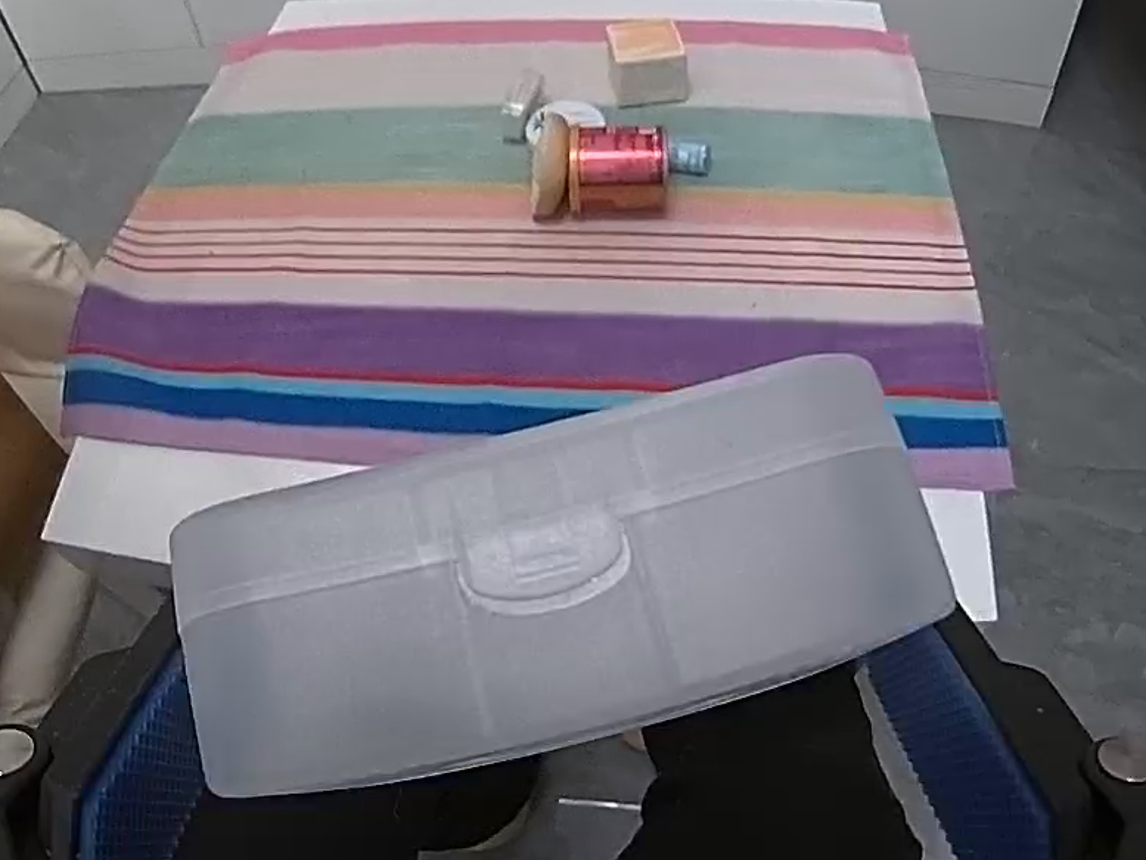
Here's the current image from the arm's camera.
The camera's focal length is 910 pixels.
Q1. Nudging the striped cloth near 335,278 so it sits nearer the image's vertical centre line means moving it which way, right or left?
A1. Right

Q2. If an object sitting exactly at the photo's centre swapped places with the striped cloth near 335,278, which way would that object move, left or right?
A2. Left

